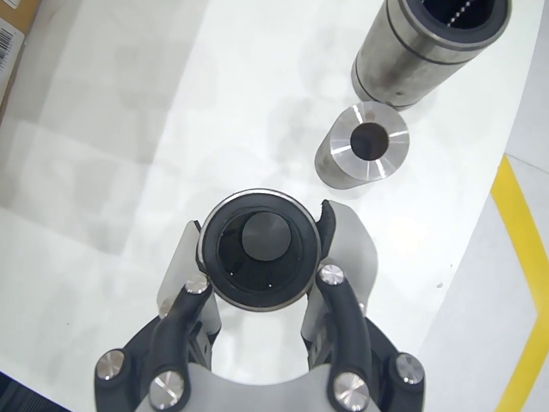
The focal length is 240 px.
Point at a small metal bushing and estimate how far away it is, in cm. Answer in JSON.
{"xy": [363, 146], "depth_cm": 12.4}
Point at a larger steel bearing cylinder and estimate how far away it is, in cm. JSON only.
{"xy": [431, 31], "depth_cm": 9.0}
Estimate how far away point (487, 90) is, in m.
0.152
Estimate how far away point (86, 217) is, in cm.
17.9
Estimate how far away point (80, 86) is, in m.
0.175
